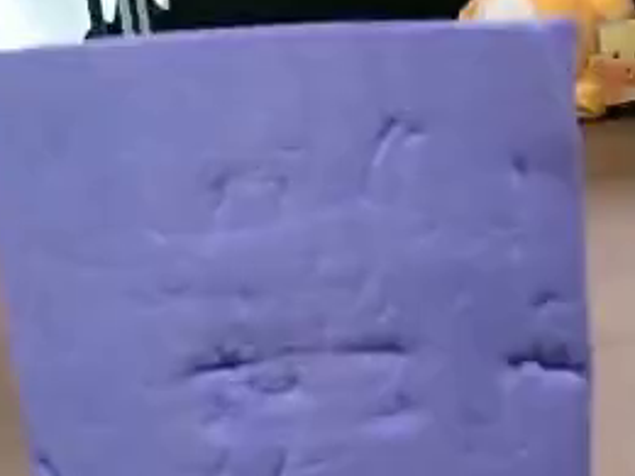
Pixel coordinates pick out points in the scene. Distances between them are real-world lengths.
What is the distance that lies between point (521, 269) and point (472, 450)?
19 mm

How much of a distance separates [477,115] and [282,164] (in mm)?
18

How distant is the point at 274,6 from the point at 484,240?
1.283 meters

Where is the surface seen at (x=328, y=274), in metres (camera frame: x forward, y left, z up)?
(0.090, -0.001, -0.003)

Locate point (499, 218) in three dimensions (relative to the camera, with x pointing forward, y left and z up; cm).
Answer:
(8.6, -1.7, 0.2)

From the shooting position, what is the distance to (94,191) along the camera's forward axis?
92 millimetres

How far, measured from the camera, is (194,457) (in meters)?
0.097

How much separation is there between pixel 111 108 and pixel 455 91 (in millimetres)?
31

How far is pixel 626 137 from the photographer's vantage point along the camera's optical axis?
0.728 m

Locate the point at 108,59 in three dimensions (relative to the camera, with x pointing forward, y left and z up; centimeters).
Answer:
(8.9, 1.8, 1.6)

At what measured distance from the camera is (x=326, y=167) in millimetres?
88

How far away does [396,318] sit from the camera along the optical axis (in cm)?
8.9

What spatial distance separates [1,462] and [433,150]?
0.249 m

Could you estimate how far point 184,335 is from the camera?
9.4 cm

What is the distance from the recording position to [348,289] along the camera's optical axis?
0.090m

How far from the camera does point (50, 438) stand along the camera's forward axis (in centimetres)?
10.0

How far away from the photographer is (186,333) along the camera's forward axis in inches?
3.69
